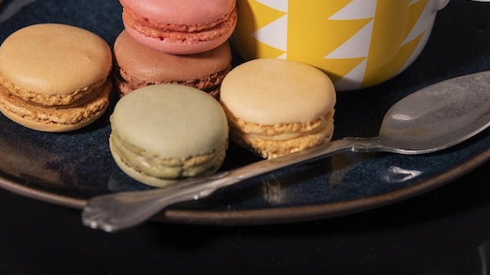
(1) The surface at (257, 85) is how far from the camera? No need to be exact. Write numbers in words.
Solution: Twenty-one inches.
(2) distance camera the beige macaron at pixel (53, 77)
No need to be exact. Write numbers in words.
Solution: Twenty-one inches.
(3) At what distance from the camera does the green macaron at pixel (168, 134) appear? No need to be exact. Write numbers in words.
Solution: Twenty inches.
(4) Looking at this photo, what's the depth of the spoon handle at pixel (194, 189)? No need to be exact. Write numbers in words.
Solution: Twenty inches.
